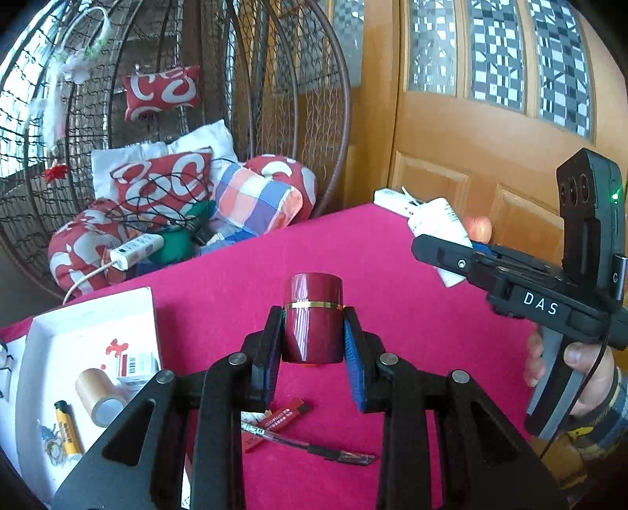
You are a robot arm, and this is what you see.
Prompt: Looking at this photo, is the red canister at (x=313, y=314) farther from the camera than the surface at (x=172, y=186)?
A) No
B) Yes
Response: A)

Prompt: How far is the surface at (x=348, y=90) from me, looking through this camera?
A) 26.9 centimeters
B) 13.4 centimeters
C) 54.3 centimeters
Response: C)

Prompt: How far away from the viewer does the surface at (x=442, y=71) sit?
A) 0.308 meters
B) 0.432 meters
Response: B)

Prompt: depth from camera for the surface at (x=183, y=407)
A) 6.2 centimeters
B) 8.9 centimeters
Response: A)

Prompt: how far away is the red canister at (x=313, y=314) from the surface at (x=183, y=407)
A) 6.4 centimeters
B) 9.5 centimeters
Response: A)

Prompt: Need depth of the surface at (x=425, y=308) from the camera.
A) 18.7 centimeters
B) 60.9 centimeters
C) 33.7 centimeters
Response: C)

